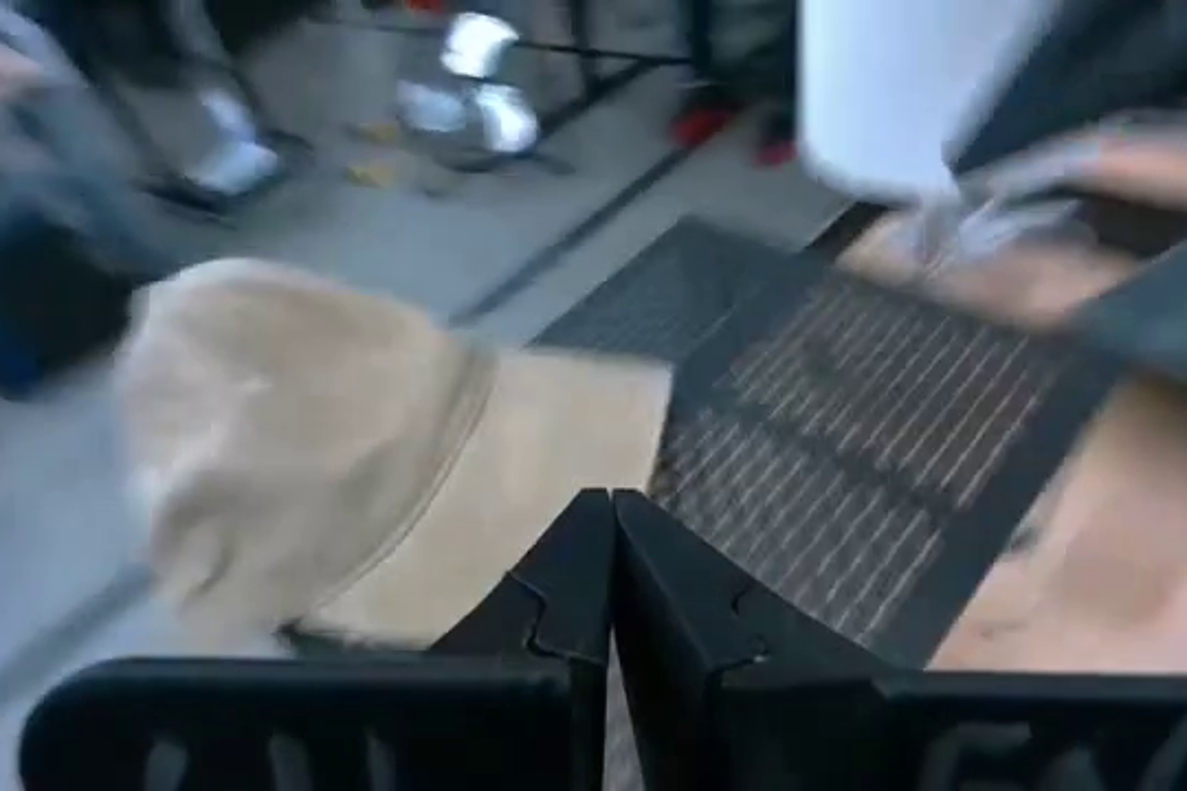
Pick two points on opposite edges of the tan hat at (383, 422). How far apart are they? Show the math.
Physical size ≈ 14.1 cm
Endpoints: (328, 631), (413, 310)
Size in the image = √((413 − 328)² + (631 − 310)²) = 332 px
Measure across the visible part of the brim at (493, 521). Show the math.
Physical size ≈ 15.1 cm
Endpoints: (400, 640), (621, 361)
Size in the image = √((621 − 400)² + (640 − 361)²) = 356 px
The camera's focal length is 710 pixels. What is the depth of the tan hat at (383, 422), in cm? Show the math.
Depth = focal length × physical size / size in the image = 710 × 14.1 / 332 = 30.2 cm
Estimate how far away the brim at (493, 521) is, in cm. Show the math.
Depth = focal length × physical size / size in the image = 710 × 15.1 / 356 = 30.1 cm
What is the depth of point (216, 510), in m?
0.267
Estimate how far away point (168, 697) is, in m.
0.035
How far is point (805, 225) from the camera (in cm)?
203.0
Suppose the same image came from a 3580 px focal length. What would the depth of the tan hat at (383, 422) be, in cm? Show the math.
Depth = focal length × physical size / size in the image = 3580 × 14.1 / 332 = 152.0 cm
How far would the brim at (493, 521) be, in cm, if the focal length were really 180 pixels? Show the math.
Depth = focal length × physical size / size in the image = 180 × 15.1 / 356 = 7.6 cm
